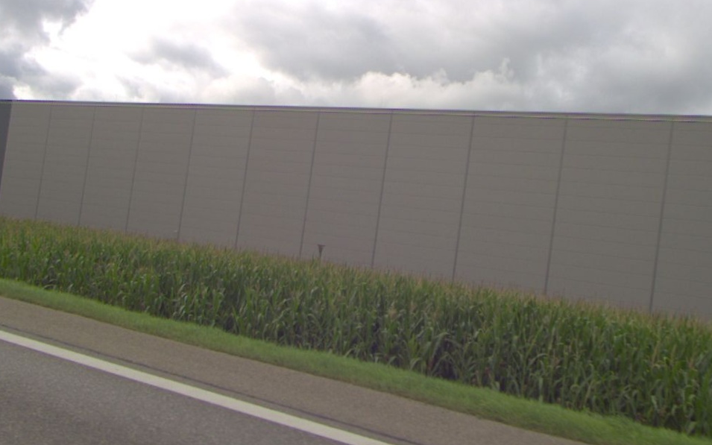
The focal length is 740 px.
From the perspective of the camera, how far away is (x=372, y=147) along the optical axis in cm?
6411

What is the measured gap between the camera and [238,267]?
1719 cm

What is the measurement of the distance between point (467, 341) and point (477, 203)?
4576 centimetres

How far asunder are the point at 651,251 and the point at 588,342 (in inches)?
1656

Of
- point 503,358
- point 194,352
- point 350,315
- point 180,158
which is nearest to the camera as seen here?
point 194,352

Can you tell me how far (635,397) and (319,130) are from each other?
55.6 meters

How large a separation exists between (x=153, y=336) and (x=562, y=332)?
727 centimetres

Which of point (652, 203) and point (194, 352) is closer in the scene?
point (194, 352)

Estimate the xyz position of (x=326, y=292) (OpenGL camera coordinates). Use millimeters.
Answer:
(-627, -1433, -15533)

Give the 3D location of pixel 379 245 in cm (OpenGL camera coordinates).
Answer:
(190, -190, -6286)

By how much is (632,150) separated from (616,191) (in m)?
3.07

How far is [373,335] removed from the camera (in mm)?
15105

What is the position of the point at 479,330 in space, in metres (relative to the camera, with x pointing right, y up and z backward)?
(2.31, -1.96, -13.96)

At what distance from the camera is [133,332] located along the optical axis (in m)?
9.65

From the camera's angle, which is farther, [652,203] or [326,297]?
[652,203]

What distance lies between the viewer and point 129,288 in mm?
17695

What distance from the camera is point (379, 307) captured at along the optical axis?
1631 centimetres

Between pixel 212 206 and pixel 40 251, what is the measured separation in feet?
167

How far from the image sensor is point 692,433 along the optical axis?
10801 millimetres

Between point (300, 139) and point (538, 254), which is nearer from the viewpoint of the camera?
point (538, 254)

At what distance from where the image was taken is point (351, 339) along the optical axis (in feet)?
47.8

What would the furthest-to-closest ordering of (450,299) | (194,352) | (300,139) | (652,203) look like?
1. (300,139)
2. (652,203)
3. (450,299)
4. (194,352)

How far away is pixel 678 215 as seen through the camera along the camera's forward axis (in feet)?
171
